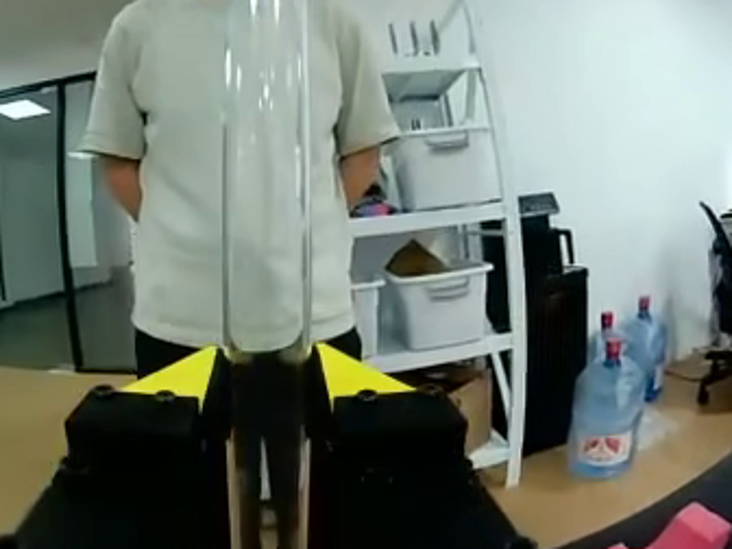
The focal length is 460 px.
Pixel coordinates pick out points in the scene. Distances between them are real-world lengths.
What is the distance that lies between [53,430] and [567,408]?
7.963ft

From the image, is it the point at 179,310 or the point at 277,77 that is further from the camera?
the point at 179,310

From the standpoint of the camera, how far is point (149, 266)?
644mm

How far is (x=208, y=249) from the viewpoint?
2.040 ft

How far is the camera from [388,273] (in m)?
1.570

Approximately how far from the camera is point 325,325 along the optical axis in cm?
71.4

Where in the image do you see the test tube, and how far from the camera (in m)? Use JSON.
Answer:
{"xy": [266, 266], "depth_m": 0.105}

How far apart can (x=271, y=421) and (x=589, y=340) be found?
6.273 ft

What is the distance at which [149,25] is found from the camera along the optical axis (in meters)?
0.604

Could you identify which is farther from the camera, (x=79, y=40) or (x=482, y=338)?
(x=79, y=40)

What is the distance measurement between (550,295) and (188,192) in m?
1.356

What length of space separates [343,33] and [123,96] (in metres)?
0.383

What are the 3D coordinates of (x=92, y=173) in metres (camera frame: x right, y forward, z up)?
(-1.977, 2.867, 0.684)

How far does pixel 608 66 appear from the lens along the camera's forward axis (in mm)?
1878

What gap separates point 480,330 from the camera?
1.394 meters

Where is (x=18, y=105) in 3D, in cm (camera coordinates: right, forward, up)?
(-271.1, 267.8, 123.4)

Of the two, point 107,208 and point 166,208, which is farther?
point 107,208

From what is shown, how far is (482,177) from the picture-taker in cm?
134.2
